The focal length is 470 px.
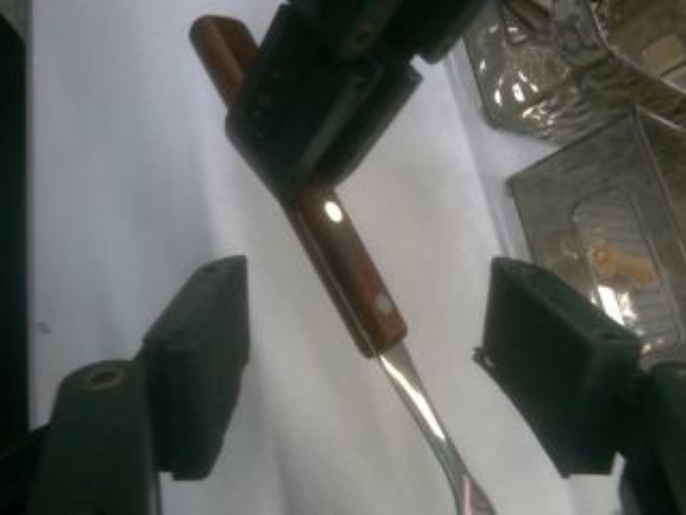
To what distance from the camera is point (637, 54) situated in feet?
1.524

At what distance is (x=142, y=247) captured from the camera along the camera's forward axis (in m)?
0.143

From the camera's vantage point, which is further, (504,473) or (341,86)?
(504,473)

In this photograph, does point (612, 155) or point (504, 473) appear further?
point (612, 155)

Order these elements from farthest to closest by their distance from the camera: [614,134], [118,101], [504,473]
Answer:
[614,134]
[504,473]
[118,101]

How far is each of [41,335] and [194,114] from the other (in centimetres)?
9.2

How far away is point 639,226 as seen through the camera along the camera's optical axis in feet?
0.750

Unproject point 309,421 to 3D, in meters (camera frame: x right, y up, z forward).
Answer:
(-0.012, -0.057, 0.160)

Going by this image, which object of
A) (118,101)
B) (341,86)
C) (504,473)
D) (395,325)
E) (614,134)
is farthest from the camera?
(614,134)

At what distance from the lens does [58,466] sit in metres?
0.045

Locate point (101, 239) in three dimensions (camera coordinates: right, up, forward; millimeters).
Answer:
(-73, 5, 137)

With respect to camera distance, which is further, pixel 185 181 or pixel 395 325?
pixel 185 181

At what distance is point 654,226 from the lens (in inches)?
8.79

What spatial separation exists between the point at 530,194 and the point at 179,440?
256 mm

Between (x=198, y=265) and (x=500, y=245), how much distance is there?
0.176 m

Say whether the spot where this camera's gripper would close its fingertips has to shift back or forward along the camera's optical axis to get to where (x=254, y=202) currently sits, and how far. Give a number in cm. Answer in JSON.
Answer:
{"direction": "forward", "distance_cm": 6.1}

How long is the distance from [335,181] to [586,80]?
0.209 m

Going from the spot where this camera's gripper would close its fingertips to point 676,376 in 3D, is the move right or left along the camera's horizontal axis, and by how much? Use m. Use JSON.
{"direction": "right", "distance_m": 0.041}

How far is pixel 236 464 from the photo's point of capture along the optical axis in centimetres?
14.1

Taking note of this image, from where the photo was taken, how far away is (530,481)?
0.219 meters

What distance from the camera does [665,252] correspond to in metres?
0.220

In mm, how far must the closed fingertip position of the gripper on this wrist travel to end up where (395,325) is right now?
14

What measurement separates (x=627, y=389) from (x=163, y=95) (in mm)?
162

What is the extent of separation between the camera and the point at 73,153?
0.458ft

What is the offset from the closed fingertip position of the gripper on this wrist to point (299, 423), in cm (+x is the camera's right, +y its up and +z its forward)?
(-1.9, -5.0, 4.5)

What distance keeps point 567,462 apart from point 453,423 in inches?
5.17

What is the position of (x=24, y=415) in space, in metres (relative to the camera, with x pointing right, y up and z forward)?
(-0.080, -0.040, 0.114)
